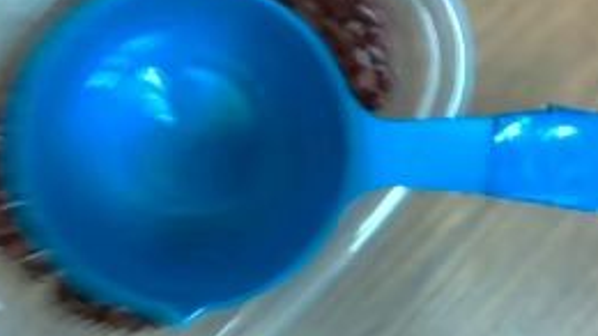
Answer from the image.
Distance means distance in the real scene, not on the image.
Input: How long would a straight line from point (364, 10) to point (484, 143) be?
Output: 5.6 cm.
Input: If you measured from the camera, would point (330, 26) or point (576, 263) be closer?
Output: Point (330, 26).
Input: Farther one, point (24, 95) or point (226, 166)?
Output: Point (226, 166).
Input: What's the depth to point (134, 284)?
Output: 20.1 cm.
